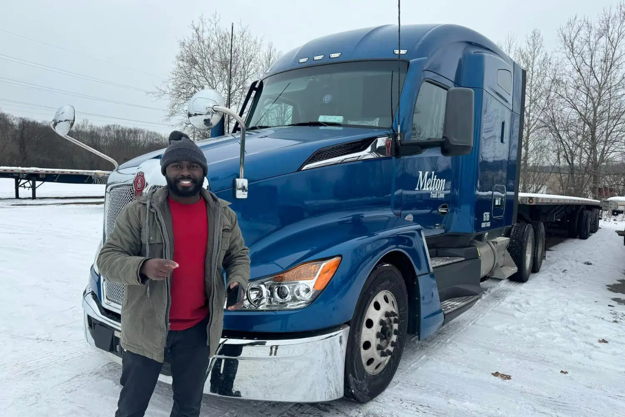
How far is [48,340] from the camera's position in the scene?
3.99m

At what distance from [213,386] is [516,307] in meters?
4.50

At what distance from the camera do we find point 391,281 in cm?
321

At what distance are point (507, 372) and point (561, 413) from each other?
0.63m

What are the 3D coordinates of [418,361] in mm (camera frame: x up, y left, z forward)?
(-1312, -912, 3855)

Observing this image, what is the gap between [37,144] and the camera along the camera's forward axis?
4878cm

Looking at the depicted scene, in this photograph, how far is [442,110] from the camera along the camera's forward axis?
433cm

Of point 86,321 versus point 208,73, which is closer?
point 86,321

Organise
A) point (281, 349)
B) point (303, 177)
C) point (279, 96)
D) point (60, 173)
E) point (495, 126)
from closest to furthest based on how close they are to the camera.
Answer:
1. point (281, 349)
2. point (303, 177)
3. point (279, 96)
4. point (495, 126)
5. point (60, 173)

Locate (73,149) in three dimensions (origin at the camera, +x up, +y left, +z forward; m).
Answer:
(5.79, 23.24, 43.84)

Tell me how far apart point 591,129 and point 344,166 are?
2844 centimetres

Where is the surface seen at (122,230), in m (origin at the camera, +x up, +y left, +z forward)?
(-0.10, 0.86, 2.03)

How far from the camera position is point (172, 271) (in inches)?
81.1

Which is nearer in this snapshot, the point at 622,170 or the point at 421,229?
the point at 421,229

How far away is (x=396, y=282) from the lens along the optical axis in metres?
3.27

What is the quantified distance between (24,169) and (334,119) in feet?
64.7

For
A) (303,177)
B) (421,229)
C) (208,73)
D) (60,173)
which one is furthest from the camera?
(208,73)

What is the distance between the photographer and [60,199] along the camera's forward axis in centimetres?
1984

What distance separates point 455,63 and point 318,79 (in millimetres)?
1470

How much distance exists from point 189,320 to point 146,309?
0.72 ft

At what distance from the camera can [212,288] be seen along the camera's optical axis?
2.15 metres

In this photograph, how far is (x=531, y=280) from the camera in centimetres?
749

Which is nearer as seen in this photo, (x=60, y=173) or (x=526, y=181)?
(x=60, y=173)
